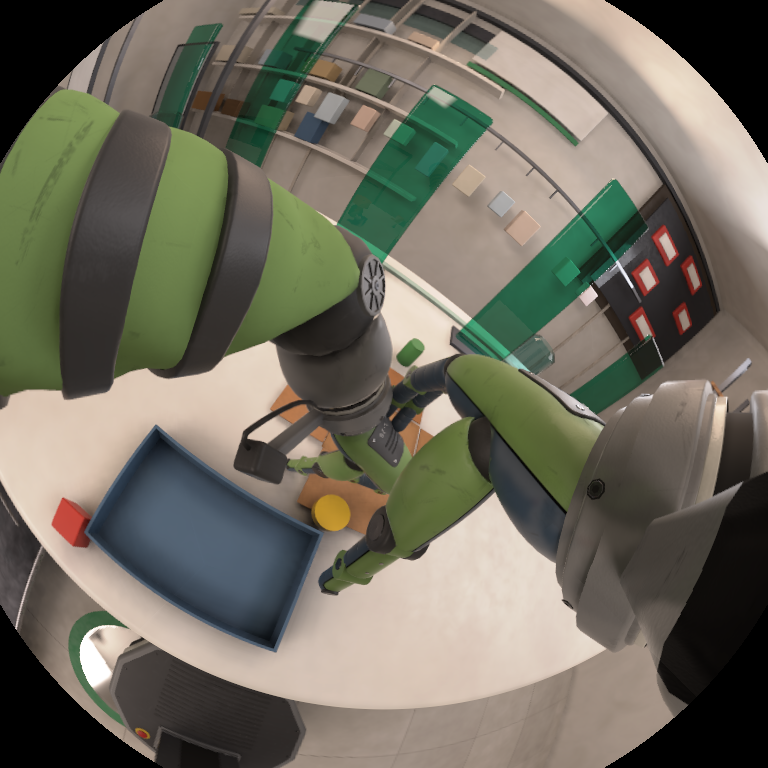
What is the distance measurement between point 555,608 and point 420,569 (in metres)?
0.441

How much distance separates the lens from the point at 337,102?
3.966 feet

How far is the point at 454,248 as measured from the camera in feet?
7.008

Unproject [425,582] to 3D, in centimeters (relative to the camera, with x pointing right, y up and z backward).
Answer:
(5.8, -28.0, -30.1)

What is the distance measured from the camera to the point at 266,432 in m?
0.313

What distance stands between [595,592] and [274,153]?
10.251 feet

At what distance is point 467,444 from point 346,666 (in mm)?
335

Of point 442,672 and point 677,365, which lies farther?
point 677,365

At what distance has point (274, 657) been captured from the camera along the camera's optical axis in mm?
157

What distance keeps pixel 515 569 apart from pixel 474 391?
51.8 cm

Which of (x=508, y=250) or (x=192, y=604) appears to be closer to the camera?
(x=192, y=604)

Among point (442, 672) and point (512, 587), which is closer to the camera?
point (442, 672)

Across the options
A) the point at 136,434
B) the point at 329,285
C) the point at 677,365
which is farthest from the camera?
the point at 677,365

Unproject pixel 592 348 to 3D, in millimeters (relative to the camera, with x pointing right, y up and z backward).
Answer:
(2295, 391, -2294)

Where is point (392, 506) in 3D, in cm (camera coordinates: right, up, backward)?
(0.3, -4.5, -9.1)

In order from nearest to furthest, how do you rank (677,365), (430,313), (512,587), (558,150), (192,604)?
(192,604), (512,587), (430,313), (558,150), (677,365)

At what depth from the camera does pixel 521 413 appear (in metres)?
0.066

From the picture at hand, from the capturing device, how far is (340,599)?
0.238 m

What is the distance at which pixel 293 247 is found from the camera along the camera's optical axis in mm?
69

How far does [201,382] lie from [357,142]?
2500 mm

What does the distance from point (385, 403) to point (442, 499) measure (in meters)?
0.111

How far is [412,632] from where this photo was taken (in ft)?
0.801

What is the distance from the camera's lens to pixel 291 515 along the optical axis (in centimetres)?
27.3
